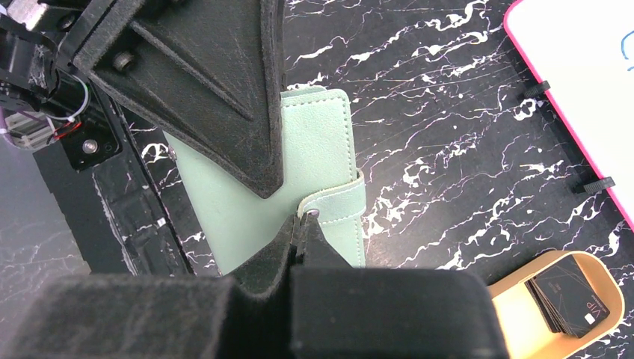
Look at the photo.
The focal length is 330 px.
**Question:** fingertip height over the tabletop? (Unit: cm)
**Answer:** 29.4 cm

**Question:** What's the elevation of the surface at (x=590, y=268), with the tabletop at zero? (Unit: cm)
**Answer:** 3.3 cm

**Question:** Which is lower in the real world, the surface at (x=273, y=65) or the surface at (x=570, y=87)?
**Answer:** The surface at (x=570, y=87)

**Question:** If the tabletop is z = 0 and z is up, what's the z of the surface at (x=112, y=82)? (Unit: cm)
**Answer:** 34.3 cm

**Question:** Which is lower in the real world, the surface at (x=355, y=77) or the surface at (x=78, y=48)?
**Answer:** The surface at (x=355, y=77)

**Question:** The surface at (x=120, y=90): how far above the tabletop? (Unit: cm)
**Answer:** 34.2 cm

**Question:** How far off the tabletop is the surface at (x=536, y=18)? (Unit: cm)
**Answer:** 5.0 cm

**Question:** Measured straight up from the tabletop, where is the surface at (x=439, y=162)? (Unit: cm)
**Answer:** 0.0 cm

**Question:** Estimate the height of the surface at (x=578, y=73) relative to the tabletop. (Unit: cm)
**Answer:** 5.5 cm

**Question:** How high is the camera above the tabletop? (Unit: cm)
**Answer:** 44.5 cm

